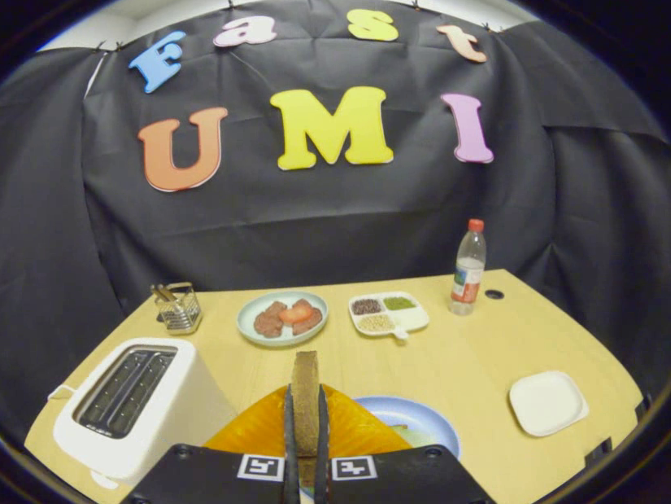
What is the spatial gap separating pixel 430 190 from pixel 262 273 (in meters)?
0.62

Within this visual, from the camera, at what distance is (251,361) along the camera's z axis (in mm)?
409

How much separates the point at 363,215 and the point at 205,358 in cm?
61.4

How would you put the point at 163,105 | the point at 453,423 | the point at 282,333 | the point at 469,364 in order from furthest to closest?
the point at 163,105 → the point at 282,333 → the point at 469,364 → the point at 453,423

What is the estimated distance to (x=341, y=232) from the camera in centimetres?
79.4

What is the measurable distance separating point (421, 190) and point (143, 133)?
961mm

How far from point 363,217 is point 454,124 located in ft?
1.63

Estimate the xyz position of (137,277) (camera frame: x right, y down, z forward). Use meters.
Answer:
(-0.698, 0.087, 0.731)

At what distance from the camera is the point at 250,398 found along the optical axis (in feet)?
1.04

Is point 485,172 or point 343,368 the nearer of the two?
point 343,368

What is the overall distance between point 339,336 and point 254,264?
16.67 inches

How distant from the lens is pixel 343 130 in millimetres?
719

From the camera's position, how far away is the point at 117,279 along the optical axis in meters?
0.71

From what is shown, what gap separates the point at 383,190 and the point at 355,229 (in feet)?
0.53

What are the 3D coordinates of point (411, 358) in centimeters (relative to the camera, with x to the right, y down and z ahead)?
(13.5, 20.9, 40.7)

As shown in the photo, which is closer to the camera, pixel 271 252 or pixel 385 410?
pixel 385 410

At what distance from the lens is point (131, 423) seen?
109 mm

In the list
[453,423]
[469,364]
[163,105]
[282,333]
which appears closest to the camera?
[453,423]

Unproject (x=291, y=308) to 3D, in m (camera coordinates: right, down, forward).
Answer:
(-0.103, 0.151, 0.600)

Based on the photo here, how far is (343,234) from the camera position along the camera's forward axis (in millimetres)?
795

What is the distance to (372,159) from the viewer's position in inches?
29.54

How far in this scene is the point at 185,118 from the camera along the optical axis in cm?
64.3
